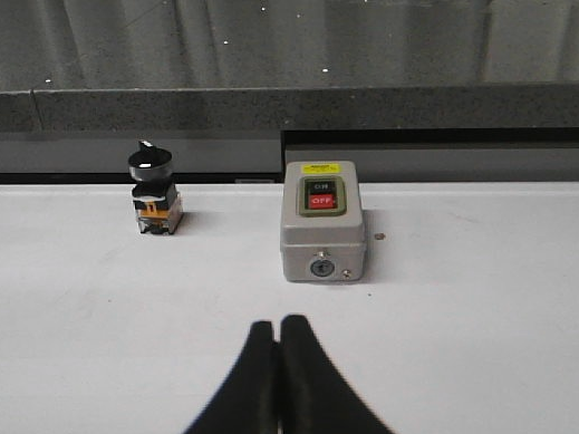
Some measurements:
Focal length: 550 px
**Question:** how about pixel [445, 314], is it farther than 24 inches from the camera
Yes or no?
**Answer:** no

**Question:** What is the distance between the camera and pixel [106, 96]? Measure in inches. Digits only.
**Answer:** 19.1

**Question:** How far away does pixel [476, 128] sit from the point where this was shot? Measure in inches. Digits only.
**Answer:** 19.6

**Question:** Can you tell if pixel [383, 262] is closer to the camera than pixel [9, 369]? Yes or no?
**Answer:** no

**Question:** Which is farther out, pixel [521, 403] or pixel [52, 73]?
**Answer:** pixel [52, 73]

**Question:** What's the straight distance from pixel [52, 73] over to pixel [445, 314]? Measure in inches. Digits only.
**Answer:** 16.8

